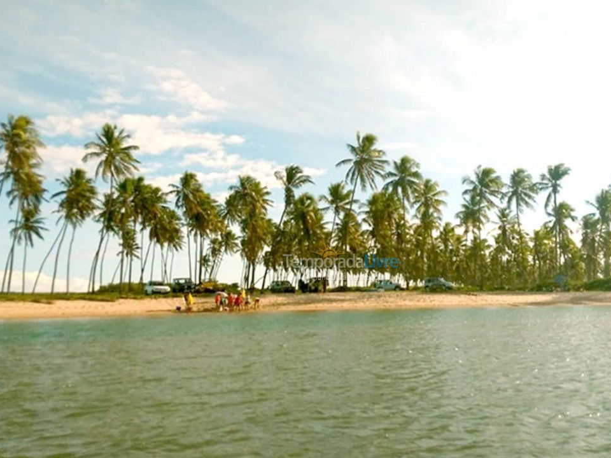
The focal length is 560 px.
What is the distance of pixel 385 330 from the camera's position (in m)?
32.8

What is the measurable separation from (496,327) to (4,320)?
3667 centimetres

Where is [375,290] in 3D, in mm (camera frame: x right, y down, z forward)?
(9511, 8286, 74514)

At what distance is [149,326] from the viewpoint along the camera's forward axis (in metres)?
37.5

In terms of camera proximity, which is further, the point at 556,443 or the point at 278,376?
the point at 278,376

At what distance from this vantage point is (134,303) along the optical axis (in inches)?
2287

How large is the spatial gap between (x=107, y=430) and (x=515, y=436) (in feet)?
25.3

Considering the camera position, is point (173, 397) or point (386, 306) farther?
point (386, 306)

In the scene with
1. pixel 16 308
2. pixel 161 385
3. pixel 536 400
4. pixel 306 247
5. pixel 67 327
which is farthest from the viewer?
pixel 306 247

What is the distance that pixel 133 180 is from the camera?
72718 millimetres

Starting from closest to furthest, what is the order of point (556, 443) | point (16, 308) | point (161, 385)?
point (556, 443)
point (161, 385)
point (16, 308)

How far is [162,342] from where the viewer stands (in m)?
27.3

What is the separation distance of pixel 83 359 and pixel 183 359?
3840 mm

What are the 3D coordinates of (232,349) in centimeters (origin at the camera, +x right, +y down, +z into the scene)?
(-308, 514, 2399)

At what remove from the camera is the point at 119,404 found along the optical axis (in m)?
13.5

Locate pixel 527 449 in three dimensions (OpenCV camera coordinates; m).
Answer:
(3.74, 3.72, 9.14)

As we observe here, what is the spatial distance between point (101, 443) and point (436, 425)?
6.24m

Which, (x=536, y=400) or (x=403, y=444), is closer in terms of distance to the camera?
(x=403, y=444)

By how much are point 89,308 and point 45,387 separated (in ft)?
130

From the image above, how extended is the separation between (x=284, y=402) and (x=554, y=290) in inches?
2603

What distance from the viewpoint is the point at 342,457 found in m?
8.99

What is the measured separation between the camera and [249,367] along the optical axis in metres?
18.8

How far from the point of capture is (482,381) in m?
15.5
